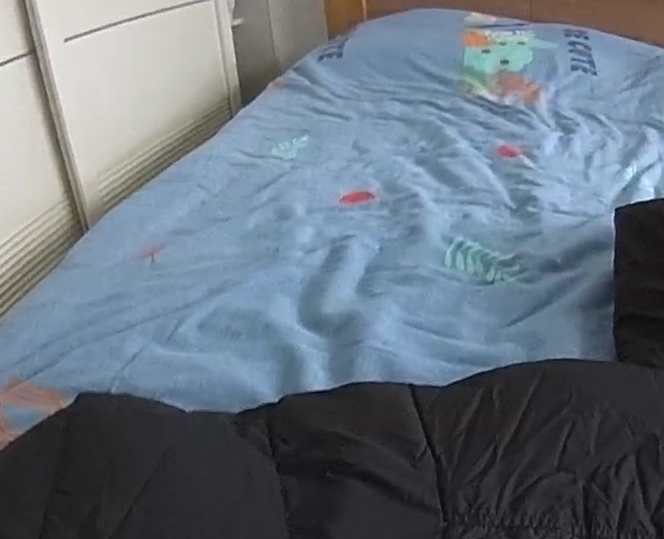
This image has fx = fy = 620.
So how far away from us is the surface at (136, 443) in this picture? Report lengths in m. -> 0.334 m.
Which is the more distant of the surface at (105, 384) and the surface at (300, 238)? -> Looks like the surface at (300, 238).
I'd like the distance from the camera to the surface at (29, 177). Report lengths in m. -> Roughly 1.060 m.
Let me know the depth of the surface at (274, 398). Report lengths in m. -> It's about 0.452 m away.
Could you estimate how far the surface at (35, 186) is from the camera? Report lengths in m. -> Somewhere near 1.076 m.
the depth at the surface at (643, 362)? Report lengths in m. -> 0.435 m or so.
